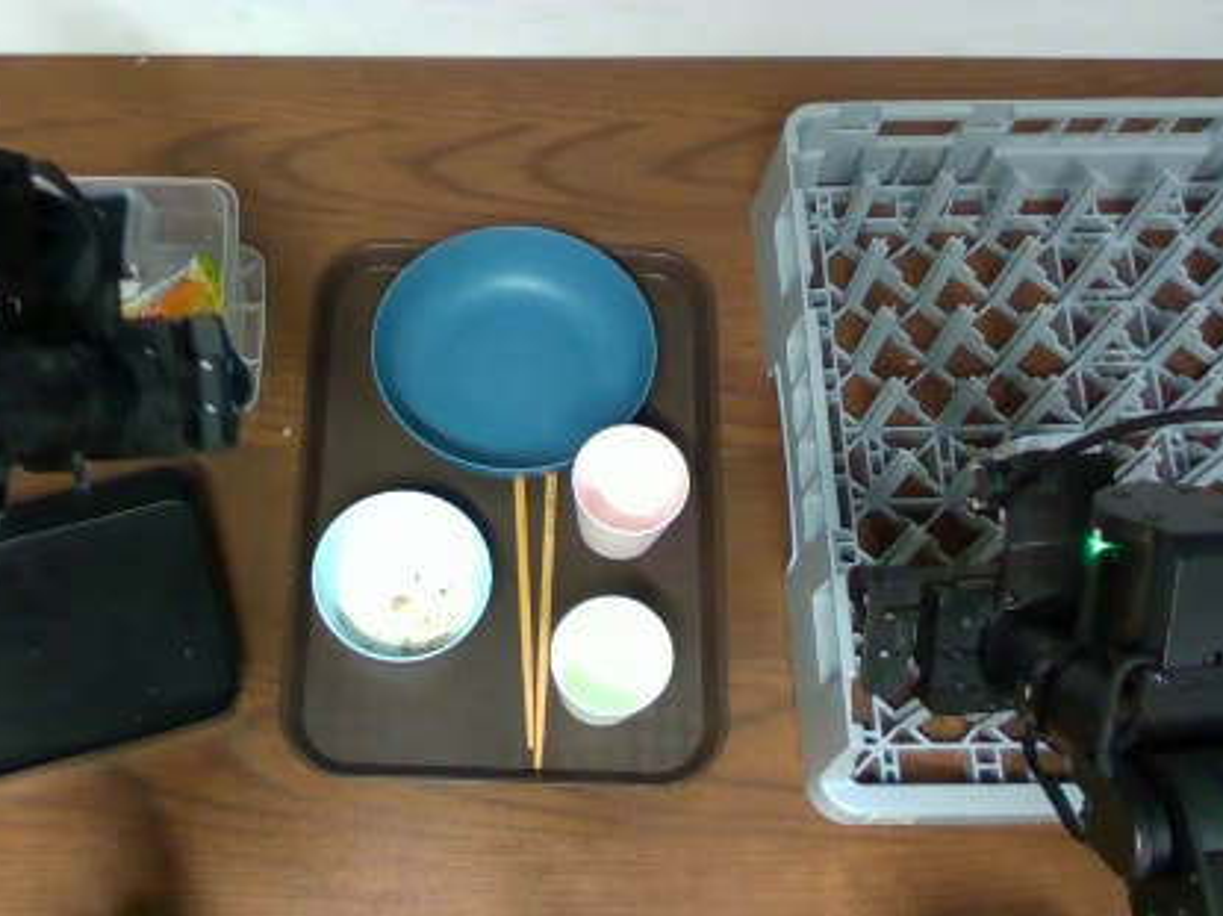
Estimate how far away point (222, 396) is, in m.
0.650
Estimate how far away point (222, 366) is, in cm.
65.0
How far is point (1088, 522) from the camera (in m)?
0.527
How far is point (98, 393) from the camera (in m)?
0.609
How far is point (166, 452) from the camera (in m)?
0.637
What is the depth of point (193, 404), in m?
0.652
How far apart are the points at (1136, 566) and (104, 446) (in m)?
0.449
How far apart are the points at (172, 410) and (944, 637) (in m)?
0.375
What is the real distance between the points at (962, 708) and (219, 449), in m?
0.375
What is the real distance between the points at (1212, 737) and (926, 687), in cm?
14.0
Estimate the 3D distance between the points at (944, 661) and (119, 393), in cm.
40.4
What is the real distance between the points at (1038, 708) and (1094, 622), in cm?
6.3
